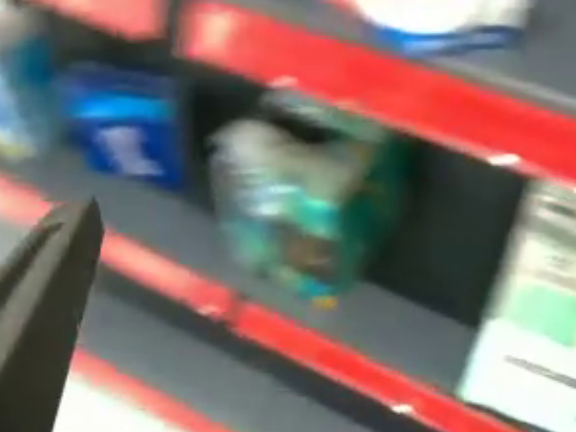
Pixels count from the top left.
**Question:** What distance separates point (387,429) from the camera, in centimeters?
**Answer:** 101.0 cm.

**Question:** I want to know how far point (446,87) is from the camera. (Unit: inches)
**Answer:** 15.8 in.

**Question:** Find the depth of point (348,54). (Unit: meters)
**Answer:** 0.428 m.

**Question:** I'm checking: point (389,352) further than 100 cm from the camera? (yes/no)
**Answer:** No.

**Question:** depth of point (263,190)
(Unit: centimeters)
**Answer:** 67.2 cm.

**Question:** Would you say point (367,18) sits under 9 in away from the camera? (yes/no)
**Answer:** No.

